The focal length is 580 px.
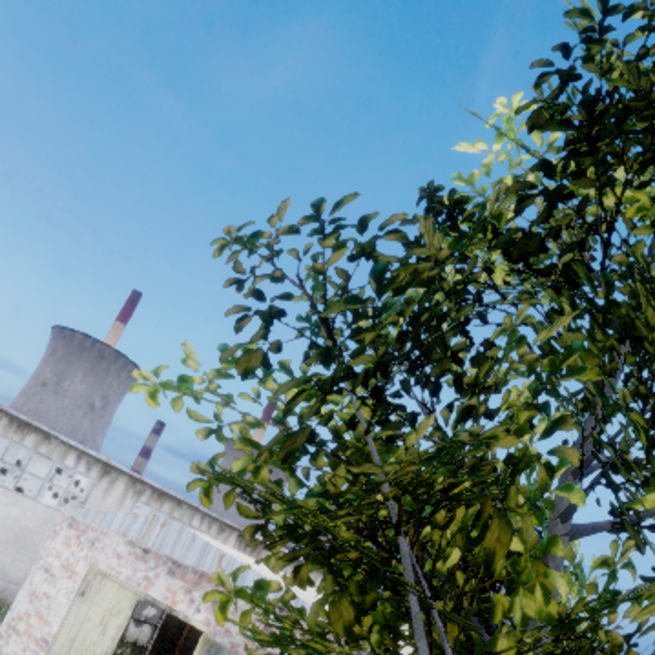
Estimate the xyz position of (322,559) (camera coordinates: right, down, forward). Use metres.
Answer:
(-0.03, 1.24, 2.94)

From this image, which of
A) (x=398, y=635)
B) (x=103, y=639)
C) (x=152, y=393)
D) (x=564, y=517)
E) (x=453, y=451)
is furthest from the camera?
(x=103, y=639)

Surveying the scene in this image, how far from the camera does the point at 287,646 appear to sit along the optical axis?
2.47 m

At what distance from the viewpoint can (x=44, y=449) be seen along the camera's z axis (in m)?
26.1

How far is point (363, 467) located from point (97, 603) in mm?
14169

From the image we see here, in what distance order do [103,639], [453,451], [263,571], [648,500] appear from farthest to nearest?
[103,639]
[263,571]
[648,500]
[453,451]

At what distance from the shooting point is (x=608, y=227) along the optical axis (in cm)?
493

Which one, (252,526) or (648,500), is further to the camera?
(648,500)

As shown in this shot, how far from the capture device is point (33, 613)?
48.6 feet

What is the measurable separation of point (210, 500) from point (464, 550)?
1.54 m

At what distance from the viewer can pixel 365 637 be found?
3.46 metres

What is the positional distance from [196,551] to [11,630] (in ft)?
26.5

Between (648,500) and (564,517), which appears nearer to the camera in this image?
(648,500)

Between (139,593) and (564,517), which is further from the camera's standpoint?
(139,593)

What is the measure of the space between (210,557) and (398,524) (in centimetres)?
971

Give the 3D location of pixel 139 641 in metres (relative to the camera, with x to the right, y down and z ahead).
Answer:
(-9.89, 16.53, 28.12)

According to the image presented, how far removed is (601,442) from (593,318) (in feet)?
2.92

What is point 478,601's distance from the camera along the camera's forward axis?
544 cm

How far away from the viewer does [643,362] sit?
3687 mm

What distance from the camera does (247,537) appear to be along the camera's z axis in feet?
9.48

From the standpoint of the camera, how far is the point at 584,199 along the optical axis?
187 inches

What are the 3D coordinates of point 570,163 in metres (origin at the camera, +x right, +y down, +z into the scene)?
(2.06, -1.34, 5.37)

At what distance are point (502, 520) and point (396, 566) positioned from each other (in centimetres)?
144
